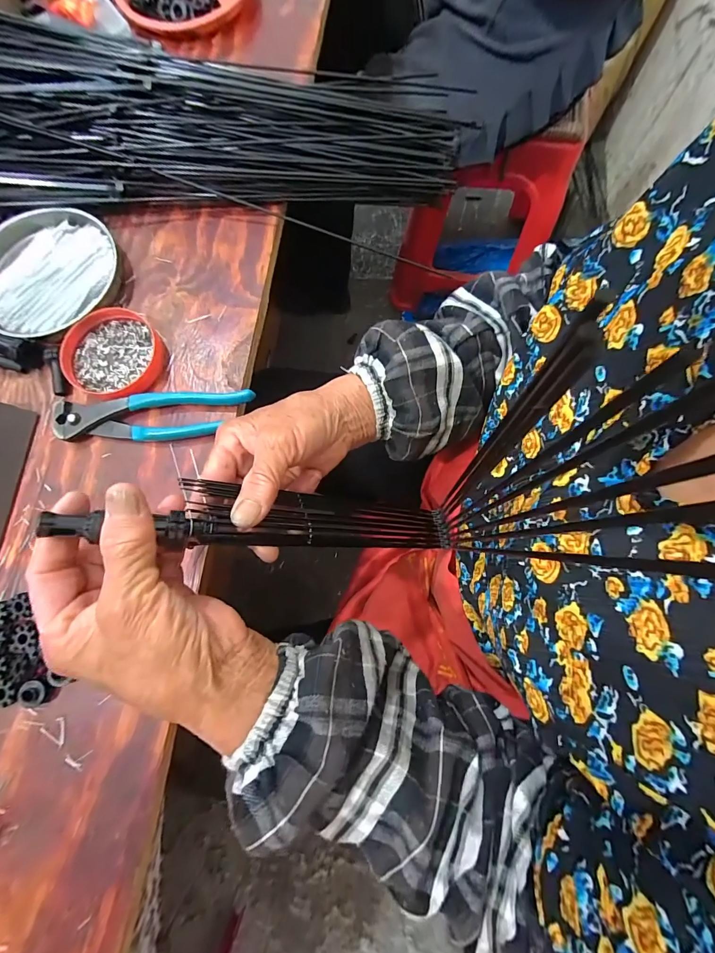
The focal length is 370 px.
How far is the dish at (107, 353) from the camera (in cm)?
32.2
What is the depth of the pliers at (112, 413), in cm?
31.2
